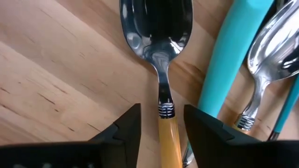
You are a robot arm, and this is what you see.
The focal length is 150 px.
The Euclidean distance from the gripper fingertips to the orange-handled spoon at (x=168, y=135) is 1.8 cm.
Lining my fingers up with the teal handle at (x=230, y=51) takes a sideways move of 3.2 cm to the right.
